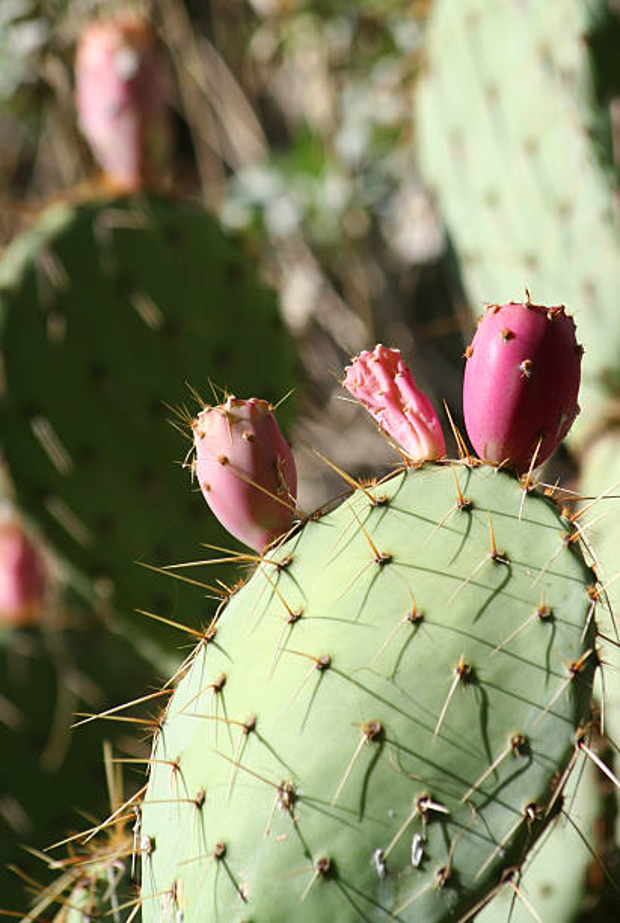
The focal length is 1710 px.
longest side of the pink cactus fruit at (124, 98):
0.070 metres
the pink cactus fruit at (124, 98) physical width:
0.037 metres
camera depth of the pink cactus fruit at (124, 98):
0.683 metres
